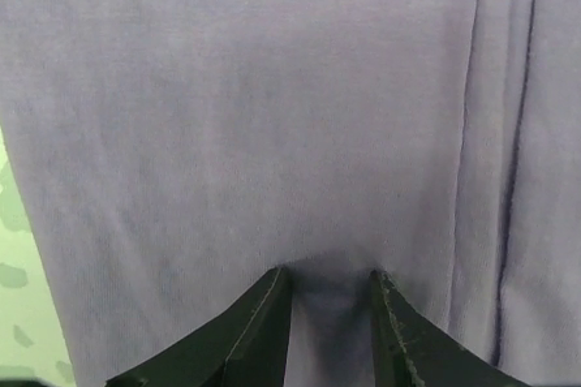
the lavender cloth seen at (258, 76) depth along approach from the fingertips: 2.9 cm
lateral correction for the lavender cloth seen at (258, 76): left
